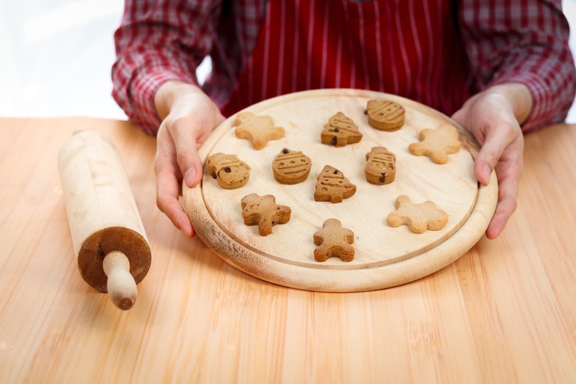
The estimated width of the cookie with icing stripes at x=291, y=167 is 0.040 meters.
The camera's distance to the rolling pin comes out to 0.781 meters.
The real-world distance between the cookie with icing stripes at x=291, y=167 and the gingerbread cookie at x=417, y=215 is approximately 0.139 meters.
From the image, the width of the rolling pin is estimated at 0.062 meters.
